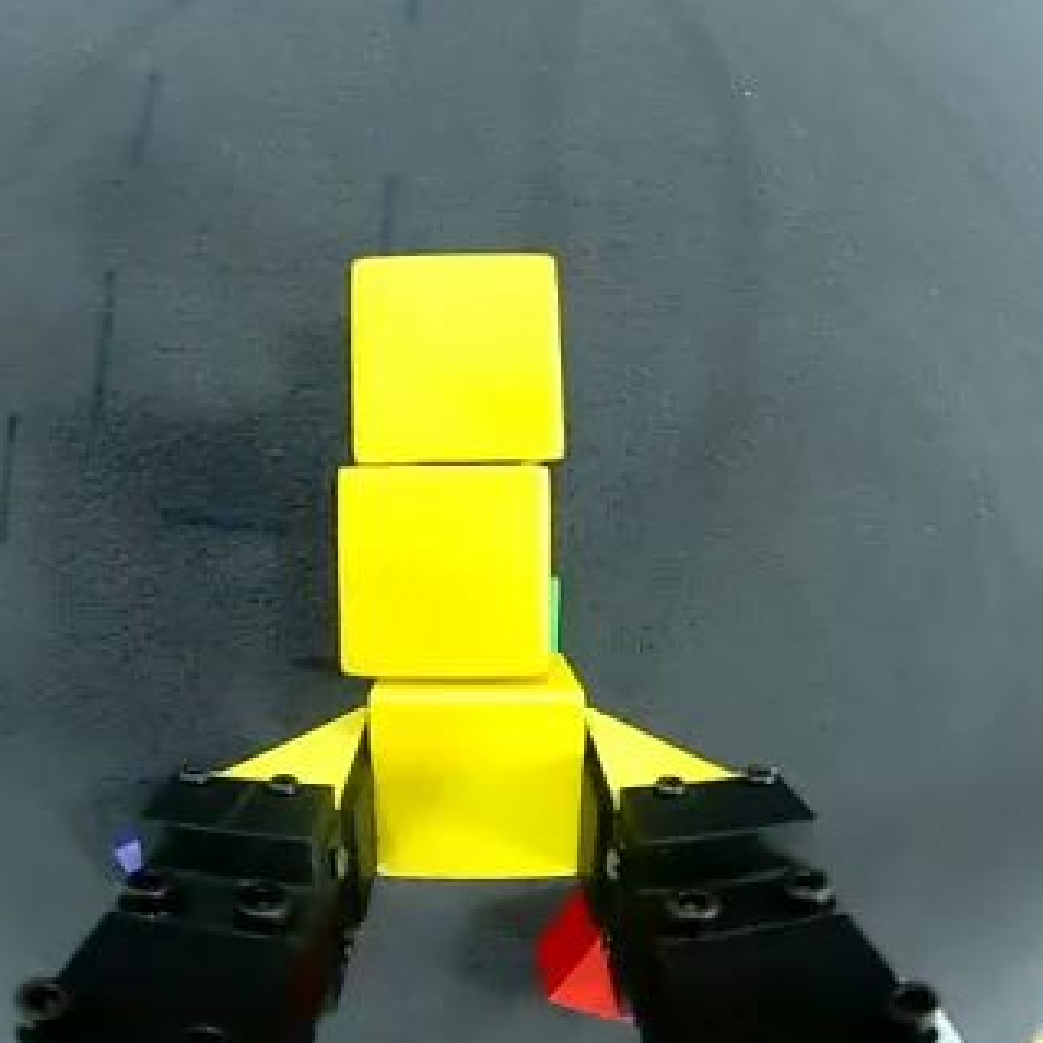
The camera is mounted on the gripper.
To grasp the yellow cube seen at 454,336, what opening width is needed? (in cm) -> 3.0 centimeters
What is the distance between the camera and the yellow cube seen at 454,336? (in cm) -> 9.9 centimeters
